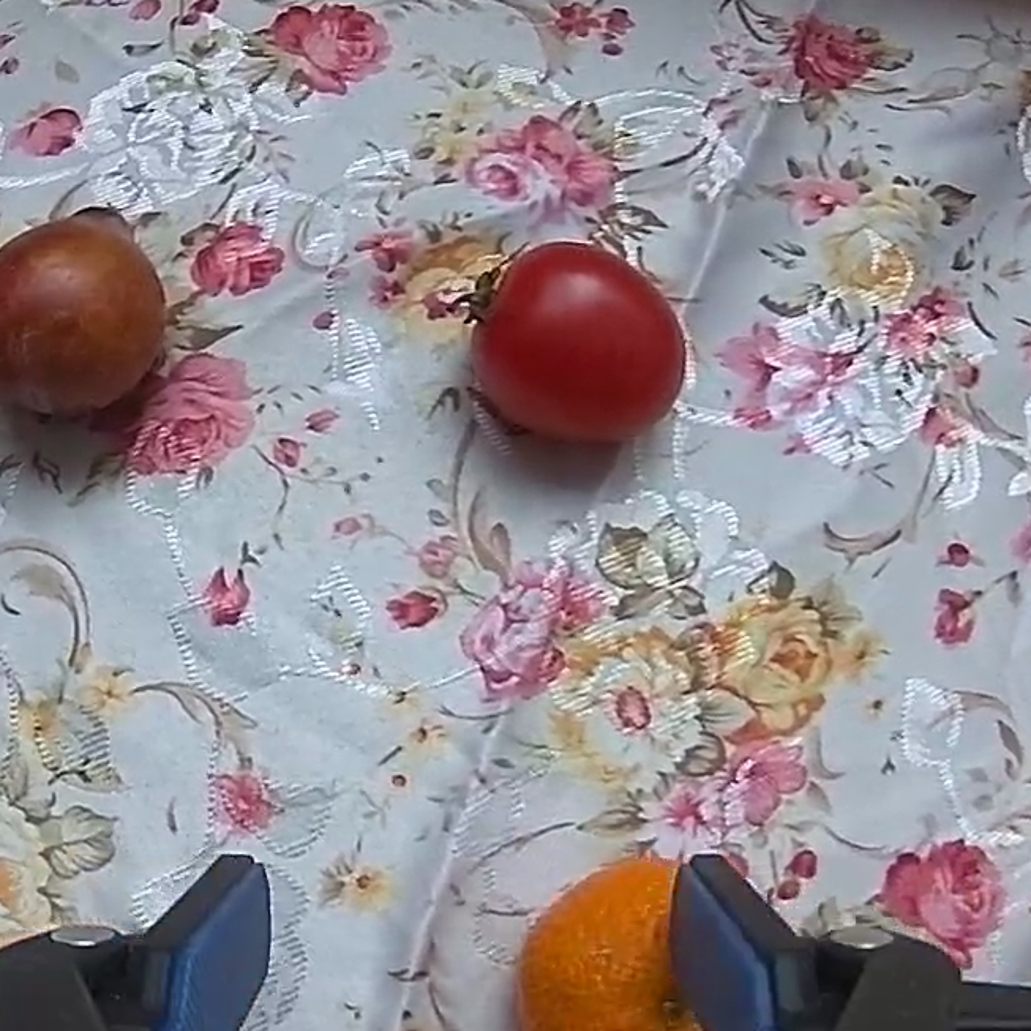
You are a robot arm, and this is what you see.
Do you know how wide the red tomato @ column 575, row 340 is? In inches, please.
1.4 inches.
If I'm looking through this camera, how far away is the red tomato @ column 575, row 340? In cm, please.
18.4 centimeters.
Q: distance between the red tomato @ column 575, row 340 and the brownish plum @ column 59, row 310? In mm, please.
82 millimeters.
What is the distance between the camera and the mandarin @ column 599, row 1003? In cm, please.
16.2 centimeters.
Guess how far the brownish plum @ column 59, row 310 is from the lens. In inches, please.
6.8 inches.
